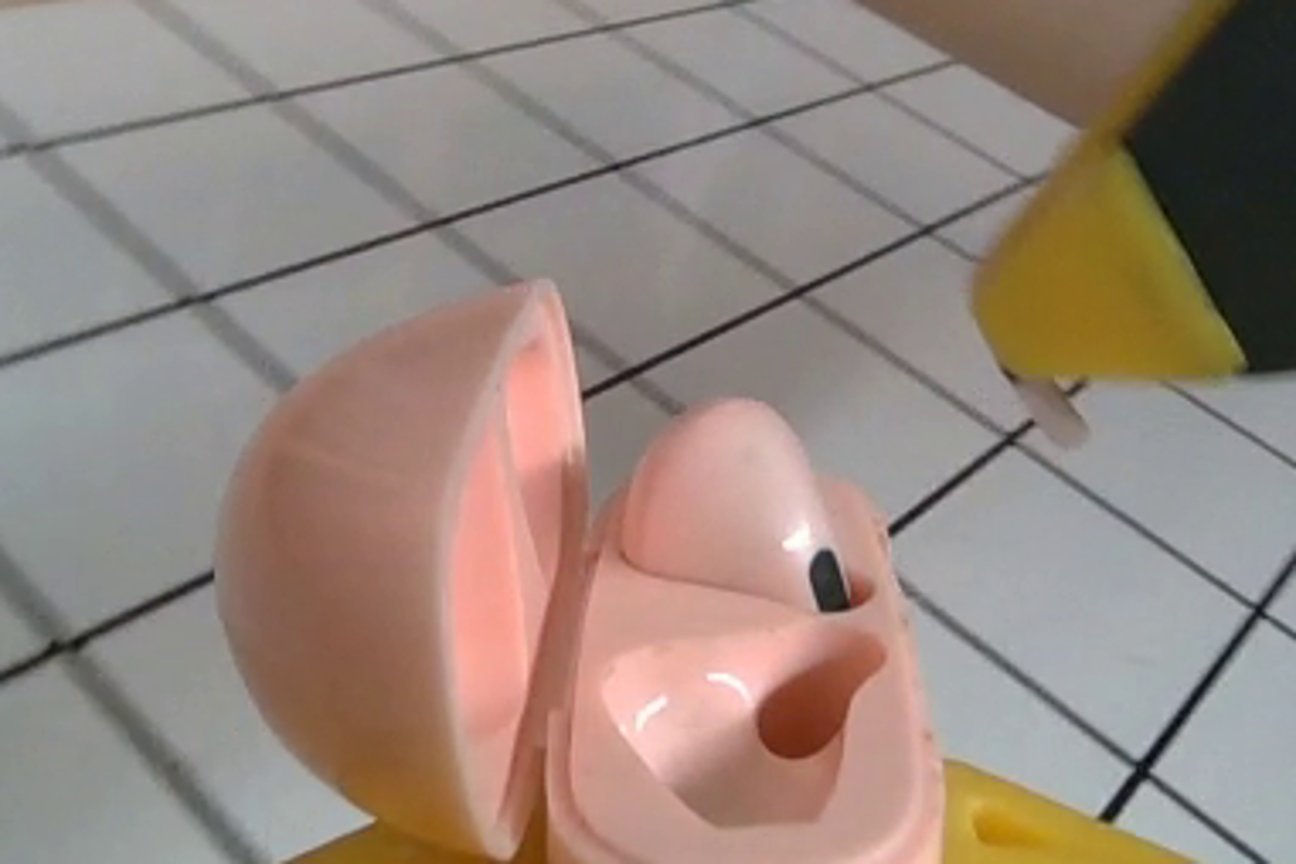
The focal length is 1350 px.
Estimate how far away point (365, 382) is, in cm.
7.4
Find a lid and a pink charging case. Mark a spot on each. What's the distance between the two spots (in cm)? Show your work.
Lid: pixel (403, 532), depth ≈ 6.3 cm
Pink charging case: pixel (464, 654), depth ≈ 6.5 cm
Difference in the image plane ≈ 0.7 cm
Depth difference = 6.5 - 6.3 = 0.2 cm
Straight-line distance = √(difference in the image plane² + depth difference²) = √(0.7² + 0.2²) = 0.7 cm
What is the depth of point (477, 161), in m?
0.54
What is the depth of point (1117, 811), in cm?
35.8
